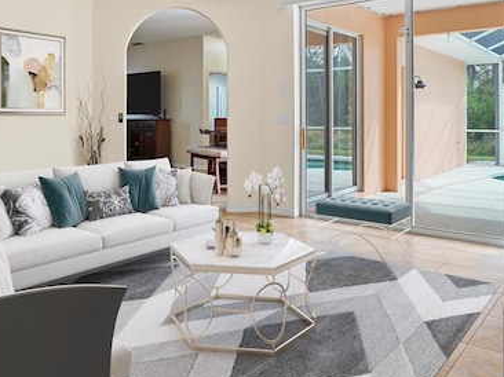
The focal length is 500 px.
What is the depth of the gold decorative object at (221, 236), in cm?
280.9
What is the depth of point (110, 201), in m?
3.890
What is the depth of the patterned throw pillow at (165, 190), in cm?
432.4
